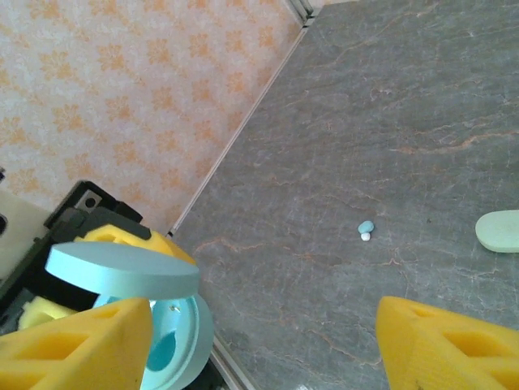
<question>I'm trying to aim at the case lid located at 107,268 — tell me the sideways and up/down shift. In millimeters, please.</question>
<answer>Left 47mm, up 11mm.</answer>
<question>What's the approach distance from the fingertips to the pale mint oval case located at 498,227 (millimeters)?</question>
<answer>208mm.</answer>
<question>Tell me the distance from the camera to the case lid located at 107,268. In millimeters, please.</question>
<answer>95mm.</answer>
<question>Would the gripper have to move left or right to meet the pale mint oval case located at 498,227?</question>
<answer>Right.</answer>
